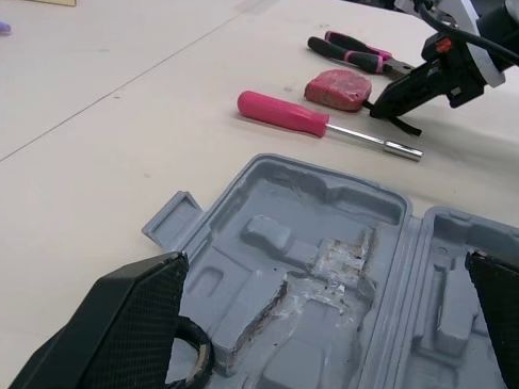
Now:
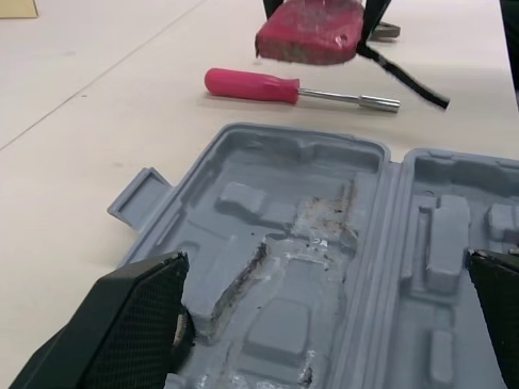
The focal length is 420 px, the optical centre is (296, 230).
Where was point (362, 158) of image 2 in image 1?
[385, 207]
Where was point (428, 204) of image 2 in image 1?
[443, 263]
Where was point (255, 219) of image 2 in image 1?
[279, 255]
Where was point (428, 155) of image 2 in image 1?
[448, 214]
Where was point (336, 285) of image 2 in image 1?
[350, 331]
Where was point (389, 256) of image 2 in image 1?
[404, 312]
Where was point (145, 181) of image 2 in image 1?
[179, 204]
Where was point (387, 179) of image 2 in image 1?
[407, 233]
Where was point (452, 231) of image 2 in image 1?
[464, 295]
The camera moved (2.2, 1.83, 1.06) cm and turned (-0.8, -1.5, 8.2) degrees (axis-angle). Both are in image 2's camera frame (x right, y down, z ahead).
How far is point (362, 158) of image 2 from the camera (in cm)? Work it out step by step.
Match in image 1: (385, 207)
Lens distortion: small
Corrected for the turn = (385, 207) rotated by (0.8, 1.5, -8.2) degrees = (392, 188)
Disparity in x = 392 - 362 = 30 px
Pixels from centre = 392 - 296 = 96 px
Depth = (focal length * move right - pixels from centre * move ahead) / disparity = (420 * 2.2 - 96 * 1.06) / 30 = (924 - 101.76) / 30 = 822.24 / 30 = 27.4 cm
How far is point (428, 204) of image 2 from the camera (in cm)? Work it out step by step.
Match in image 1: (443, 263)
Lens distortion: small
Corrected for the turn = (443, 263) rotated by (0.8, 1.5, -8.2) degrees = (458, 235)
Disparity in y = 235 - 204 = 31 px
Pixels from centre = 235 - 230 = 5 px
Depth = (focal length * move down - pixels from centre * move ahead) / disparity = (420 * 1.83 - 5 * 1.06) / 31 = (768.6 - 5.3) / 31 = 763.3 / 31 = 24.6 cm
